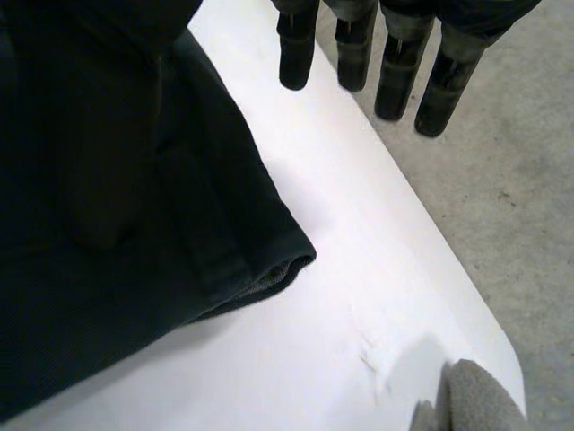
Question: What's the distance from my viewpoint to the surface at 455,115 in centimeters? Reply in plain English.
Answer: The surface at 455,115 lies at roughly 53.0 cm from the camera.

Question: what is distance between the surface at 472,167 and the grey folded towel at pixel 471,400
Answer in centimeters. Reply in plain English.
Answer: As the crow flies, the surface at 472,167 to the grey folded towel at pixel 471,400 is 36.3 cm.

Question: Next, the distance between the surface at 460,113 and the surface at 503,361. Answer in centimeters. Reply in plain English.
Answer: A straight line from the surface at 460,113 to the surface at 503,361 would be 35.9 cm long.

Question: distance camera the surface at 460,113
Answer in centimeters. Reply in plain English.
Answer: The surface at 460,113 has a depth from the camera of 52.6 cm.

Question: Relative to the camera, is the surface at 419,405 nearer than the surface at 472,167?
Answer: yes

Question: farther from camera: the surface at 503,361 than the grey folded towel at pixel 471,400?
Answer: yes

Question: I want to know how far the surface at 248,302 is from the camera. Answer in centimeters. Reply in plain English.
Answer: Relative to the camera, the surface at 248,302 sits at a depth of 19.6 cm.

